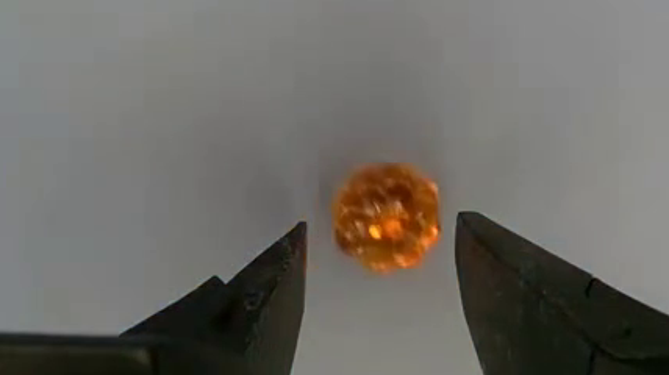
Q1. From where this photo was taken, how far away is the small glittery orange ball located at <388, 217>? No need to be exact.
A1. 11 cm

